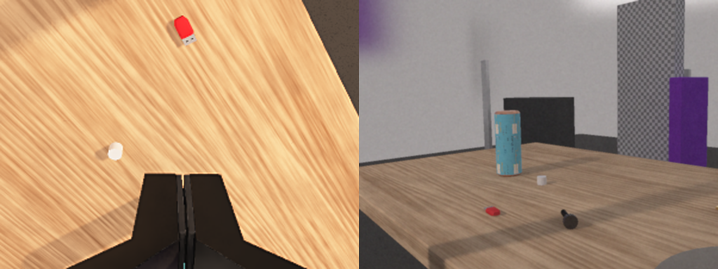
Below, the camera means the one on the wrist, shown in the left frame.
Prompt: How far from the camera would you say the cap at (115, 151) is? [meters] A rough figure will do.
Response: about 0.46 meters

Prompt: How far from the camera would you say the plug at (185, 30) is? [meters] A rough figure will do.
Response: about 0.38 meters

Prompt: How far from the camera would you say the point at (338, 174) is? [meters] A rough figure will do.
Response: about 0.52 meters

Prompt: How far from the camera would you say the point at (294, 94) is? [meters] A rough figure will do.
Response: about 0.45 meters

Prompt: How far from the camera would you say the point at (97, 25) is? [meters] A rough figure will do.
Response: about 0.38 meters

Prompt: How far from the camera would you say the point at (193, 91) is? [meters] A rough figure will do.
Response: about 0.44 meters

